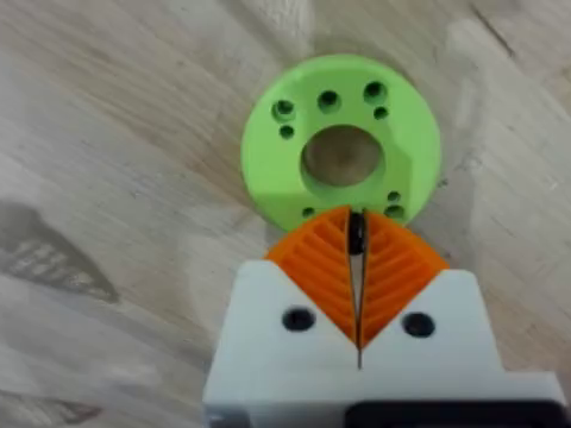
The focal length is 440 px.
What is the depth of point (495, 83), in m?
0.197
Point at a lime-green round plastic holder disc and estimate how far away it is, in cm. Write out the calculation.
Location: (293, 196)
Edge pixels: (242, 146), (439, 134)
Apparent size = √((439 − 242)² + (146 − 134)²) = 197 px
Physical size ≈ 8.4 cm
Distance = focal length × physical size ÷ apparent size = 440 × 8.4 ÷ 197 = 18.8 cm
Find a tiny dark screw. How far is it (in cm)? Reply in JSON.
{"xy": [418, 321], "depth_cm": 13.2}
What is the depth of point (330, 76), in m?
0.171
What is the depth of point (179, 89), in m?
0.189
